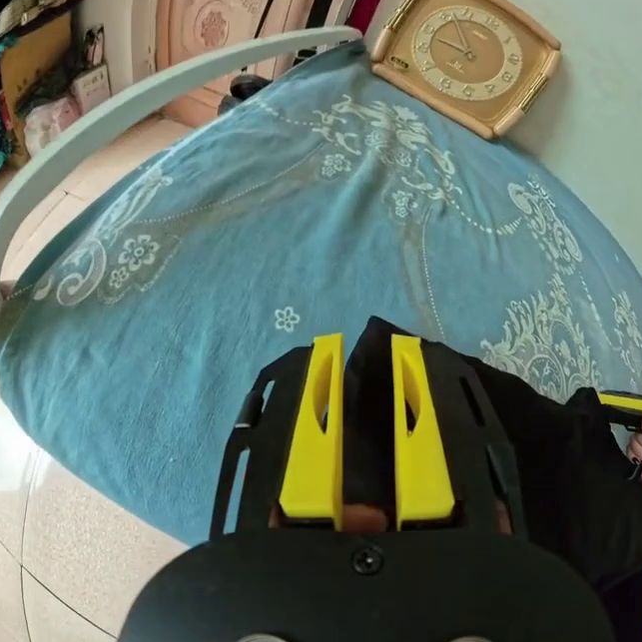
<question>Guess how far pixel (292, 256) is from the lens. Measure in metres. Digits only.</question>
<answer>0.373</answer>
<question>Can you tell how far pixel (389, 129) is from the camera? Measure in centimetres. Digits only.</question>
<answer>57.7</answer>
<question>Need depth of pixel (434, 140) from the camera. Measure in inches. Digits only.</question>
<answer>24.4</answer>
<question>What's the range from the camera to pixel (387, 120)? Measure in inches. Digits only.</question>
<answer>23.5</answer>
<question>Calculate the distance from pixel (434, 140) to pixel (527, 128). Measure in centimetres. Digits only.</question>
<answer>56.5</answer>
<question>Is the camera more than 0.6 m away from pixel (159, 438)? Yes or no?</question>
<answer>No</answer>
